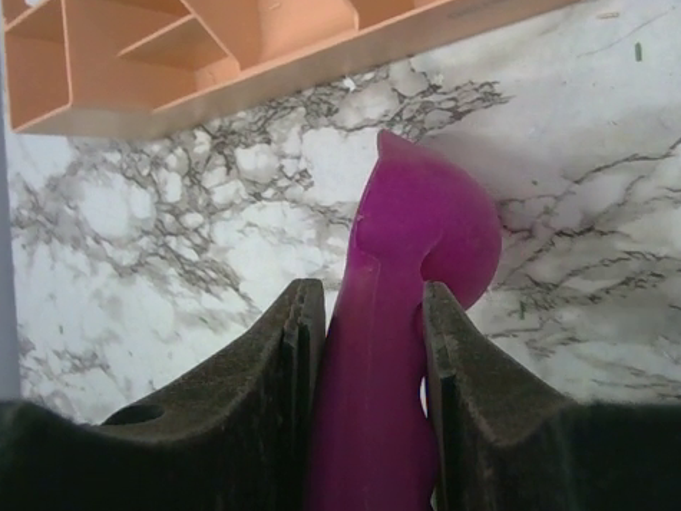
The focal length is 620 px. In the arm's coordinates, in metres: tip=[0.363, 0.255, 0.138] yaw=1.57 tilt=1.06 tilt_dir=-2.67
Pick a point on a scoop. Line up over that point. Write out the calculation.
Scoop: pixel (426, 227)
Spot straight below the gripper: (375, 296)
Gap right in the image ≈ -0.011 m (measured parallel to the ground, though from here the point appears right of the landing spot)
Gap up in the image ≈ 0.017 m
Image right, in the arm's axes = (cos(yaw), sin(yaw)) = (cos(1.57), sin(1.57)) = (0.001, 1.000)
Image up, in the arm's axes = (-sin(yaw), cos(yaw)) = (-1.000, 0.001)
Move = gap right × image right + gap up × image up = -0.011 × (0.001, 1.000) + 0.017 × (-1.000, 0.001) = (-0.017, -0.011) m
Goal = tip + move = (0.363, 0.255) + (-0.017, -0.011) = (0.346, 0.244) m
Distance to move = √((-0.017)² + (-0.011)²) = 0.02025 m
Already lined up (within 0.02 m)? 0.02025 ≥ 0.02, so no
